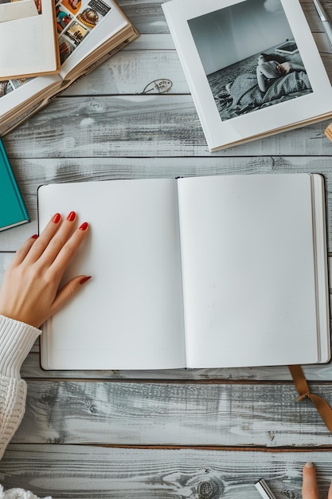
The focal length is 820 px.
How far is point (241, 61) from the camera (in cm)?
89.6
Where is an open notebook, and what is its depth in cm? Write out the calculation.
Position in the image: (193, 274)
Opposite edges: (67, 277), (325, 262)
Size in the image = sqrt((325 - 67)**2 + (277 - 262)**2) = 258 px
Actual size ~ 27.6 cm
Distance from the camera = focal length * actual size / size in the image = 820 * 27.6 / 258 = 87.7 cm
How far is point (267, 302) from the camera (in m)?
0.875
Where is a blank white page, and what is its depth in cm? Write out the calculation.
Position in the image: (248, 269)
Opposite edges: (242, 175), (253, 365)
Size in the image = sqrt((253 - 242)**2 + (365 - 175)**2) = 190 px
Actual size ~ 20.2 cm
Distance from the camera = focal length * actual size / size in the image = 820 * 20.2 / 190 = 87.2 cm
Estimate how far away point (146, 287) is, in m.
0.876
